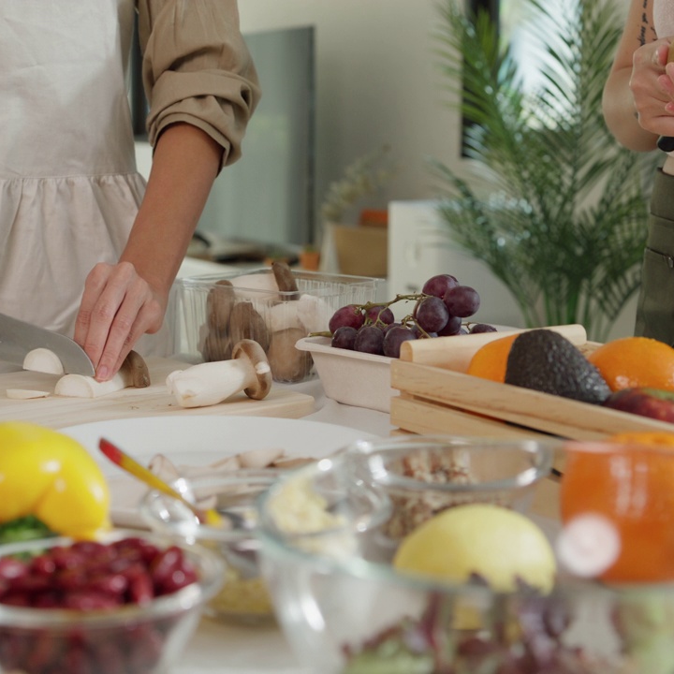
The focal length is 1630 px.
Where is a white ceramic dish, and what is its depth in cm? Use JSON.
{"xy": [201, 446], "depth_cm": 119.1}
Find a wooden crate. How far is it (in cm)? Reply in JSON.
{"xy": [517, 404], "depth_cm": 102.5}
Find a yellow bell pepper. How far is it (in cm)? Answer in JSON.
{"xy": [9, 490], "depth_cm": 87.1}
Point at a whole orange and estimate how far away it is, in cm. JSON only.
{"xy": [656, 503], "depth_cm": 82.9}
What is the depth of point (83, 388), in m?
1.37
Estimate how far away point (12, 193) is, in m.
1.64
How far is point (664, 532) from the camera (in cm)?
82.0
